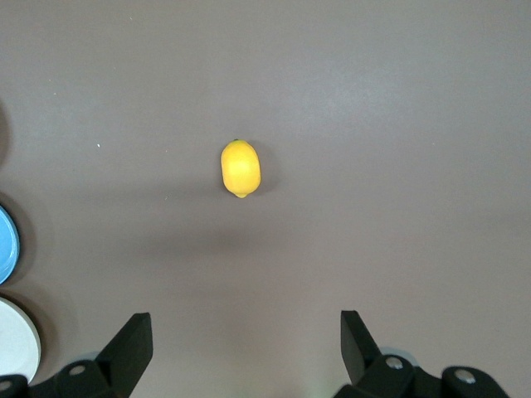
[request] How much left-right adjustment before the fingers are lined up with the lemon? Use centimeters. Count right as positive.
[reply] -2.6
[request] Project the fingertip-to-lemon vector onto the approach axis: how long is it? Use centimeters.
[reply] 33.8
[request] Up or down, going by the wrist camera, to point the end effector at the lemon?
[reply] up
